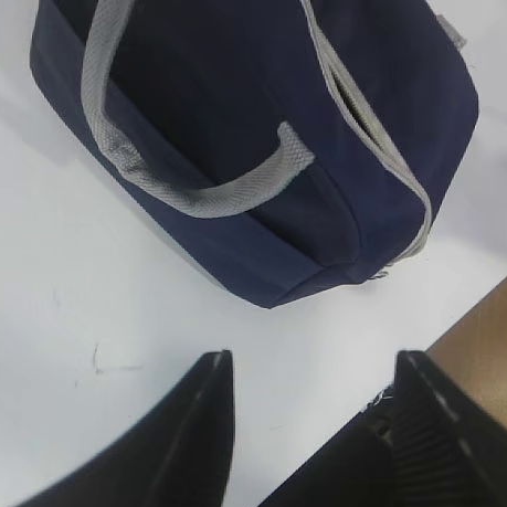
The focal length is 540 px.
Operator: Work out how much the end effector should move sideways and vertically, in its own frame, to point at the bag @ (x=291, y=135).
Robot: Left 9 millimeters, up 37 millimeters.
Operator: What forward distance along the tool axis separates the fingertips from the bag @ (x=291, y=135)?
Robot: Approximately 119 millimeters.
